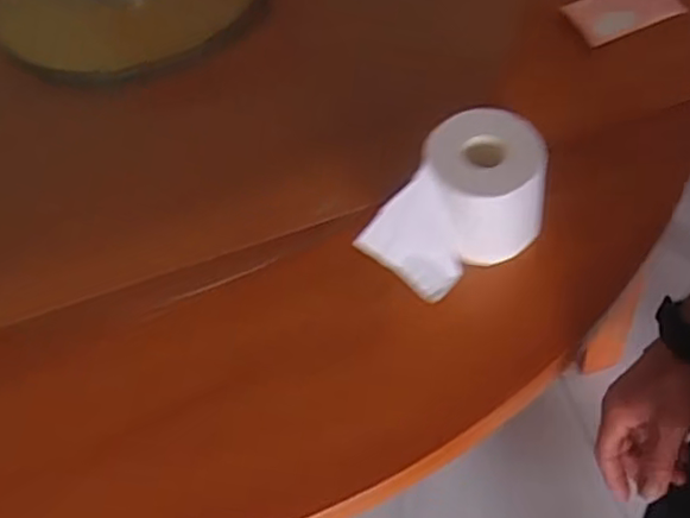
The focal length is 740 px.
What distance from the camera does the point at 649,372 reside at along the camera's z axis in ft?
1.720

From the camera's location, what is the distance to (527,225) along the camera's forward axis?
65.1cm

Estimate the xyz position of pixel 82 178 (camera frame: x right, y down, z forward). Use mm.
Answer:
(-252, -81, 772)

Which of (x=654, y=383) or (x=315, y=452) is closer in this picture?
(x=654, y=383)

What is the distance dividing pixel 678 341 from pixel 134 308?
17.79 inches

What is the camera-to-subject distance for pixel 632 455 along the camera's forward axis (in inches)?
22.61

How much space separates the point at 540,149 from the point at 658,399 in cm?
22.3

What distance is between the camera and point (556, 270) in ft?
2.397

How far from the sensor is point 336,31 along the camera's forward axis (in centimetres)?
102.0

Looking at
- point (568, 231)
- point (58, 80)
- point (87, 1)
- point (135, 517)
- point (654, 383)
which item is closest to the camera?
point (654, 383)

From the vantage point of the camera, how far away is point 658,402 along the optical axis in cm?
51.1

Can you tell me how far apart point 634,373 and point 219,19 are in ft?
2.218

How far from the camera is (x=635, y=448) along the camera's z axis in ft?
1.885

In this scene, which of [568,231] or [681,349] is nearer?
[681,349]

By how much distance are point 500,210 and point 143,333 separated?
32.0 cm

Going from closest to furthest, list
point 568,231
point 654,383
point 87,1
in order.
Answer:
point 654,383 → point 568,231 → point 87,1

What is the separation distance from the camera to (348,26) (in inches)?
40.49

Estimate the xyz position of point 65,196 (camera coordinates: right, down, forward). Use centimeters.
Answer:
(-26.8, -6.4, 77.6)

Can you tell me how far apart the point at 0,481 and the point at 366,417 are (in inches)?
11.06

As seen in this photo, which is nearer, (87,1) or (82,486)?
(82,486)

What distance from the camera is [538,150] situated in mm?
603

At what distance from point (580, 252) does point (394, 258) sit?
0.678ft

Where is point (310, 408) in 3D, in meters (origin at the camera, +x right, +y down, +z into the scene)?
(-0.025, 0.123, 0.643)
